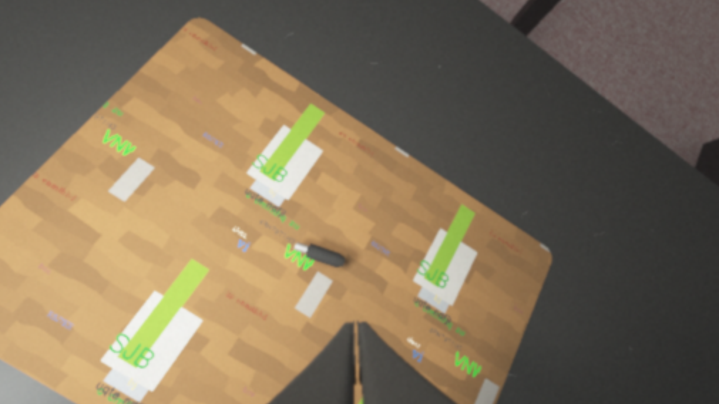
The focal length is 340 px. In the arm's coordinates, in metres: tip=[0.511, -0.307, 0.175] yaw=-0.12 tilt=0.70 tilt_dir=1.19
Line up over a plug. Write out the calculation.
Plug: at (321, 255)
Where the gripper would land if lowered vertically: (306, 308)
Gap right in the image ≈ 0.013 m
Gap up in the image ≈ 0.051 m
Image right, in the arm's axes = (cos(yaw), sin(yaw)) = (cos(-0.12), sin(-0.12)) = (0.993, -0.120)
Image up, in the arm's axes = (-sin(yaw), cos(yaw)) = (0.120, 0.993)
Move = gap right × image right + gap up × image up = 0.013 × (0.993, -0.120) + 0.051 × (0.120, 0.993) = (0.019, 0.049) m
Goal = tip + move = (0.511, -0.307) + (0.019, 0.049) = (0.530, -0.258) m
Length of the move = √(0.019² + 0.049²) = 0.053 m
Lined up before the move (within 0.02 m)? 0.053 ≥ 0.02, so no
